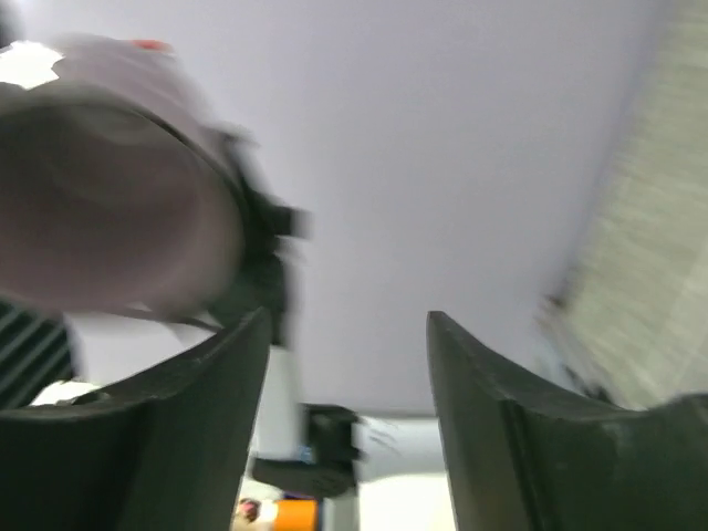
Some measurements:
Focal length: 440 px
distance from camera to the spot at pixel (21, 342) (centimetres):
226.9
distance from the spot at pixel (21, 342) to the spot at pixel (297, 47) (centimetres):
249.9
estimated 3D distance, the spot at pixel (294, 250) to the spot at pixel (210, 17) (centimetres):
35.6
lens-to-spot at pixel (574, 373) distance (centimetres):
66.6
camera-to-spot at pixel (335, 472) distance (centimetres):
49.3
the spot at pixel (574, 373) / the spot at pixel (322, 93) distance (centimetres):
56.5
